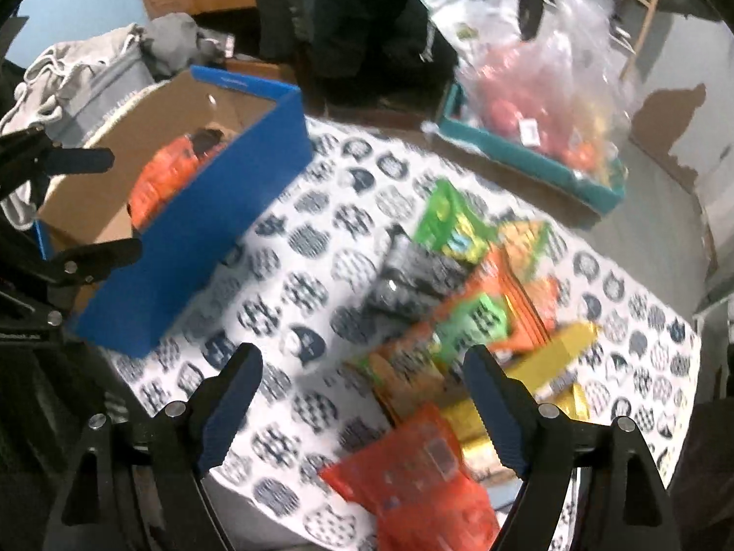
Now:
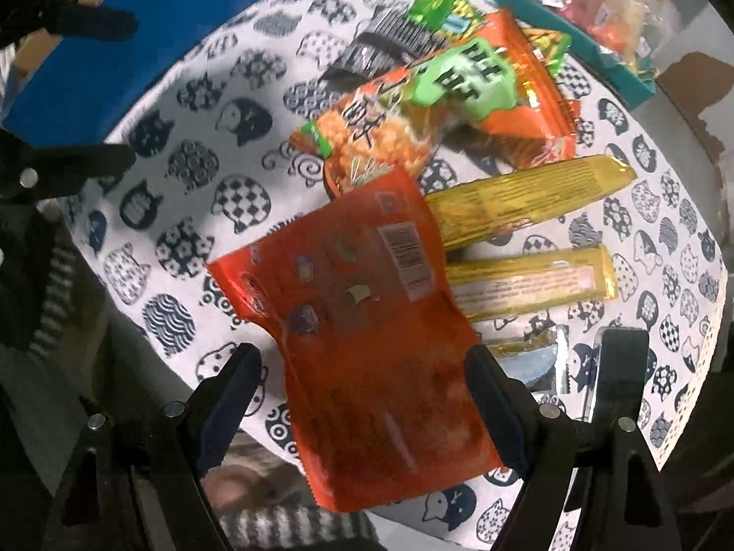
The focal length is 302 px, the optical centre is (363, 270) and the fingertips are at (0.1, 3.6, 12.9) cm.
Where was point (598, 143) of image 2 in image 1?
[574, 301]
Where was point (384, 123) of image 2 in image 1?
[420, 373]
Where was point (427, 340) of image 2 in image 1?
[457, 498]
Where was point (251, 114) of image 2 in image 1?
[308, 340]
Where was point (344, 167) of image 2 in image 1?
[392, 393]
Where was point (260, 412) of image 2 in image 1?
[354, 542]
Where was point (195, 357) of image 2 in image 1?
[301, 516]
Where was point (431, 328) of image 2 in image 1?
[458, 491]
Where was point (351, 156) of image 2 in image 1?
[397, 388]
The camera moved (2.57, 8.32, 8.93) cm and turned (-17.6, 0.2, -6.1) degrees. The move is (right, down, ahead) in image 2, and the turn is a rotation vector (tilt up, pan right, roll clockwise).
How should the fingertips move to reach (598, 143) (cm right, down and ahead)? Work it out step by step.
Same point in image 1: (574, 301)
Lens distortion: too large to triangulate
Estimated depth ≈ 19.0 cm
Right of the camera ≈ 20.9 cm
Down from the camera ≈ -11.2 cm
From the fingertips = (right, down, depth) − fingertips = (20.9, -11.2, 19.0) − (0.1, 3.6, 12.9) = (20.8, -14.8, 6.1) cm
Between the fingers? no
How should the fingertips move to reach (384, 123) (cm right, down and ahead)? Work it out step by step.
Same point in image 1: (420, 373)
Lens distortion: too large to triangulate
Estimated depth ≈ 13.5 cm
Right of the camera ≈ 1.0 cm
Down from the camera ≈ -7.1 cm
From the fingertips = (right, down, depth) − fingertips = (1.0, -7.1, 13.5) − (0.1, 3.6, 12.9) = (0.9, -10.7, 0.6) cm
Between the fingers? no
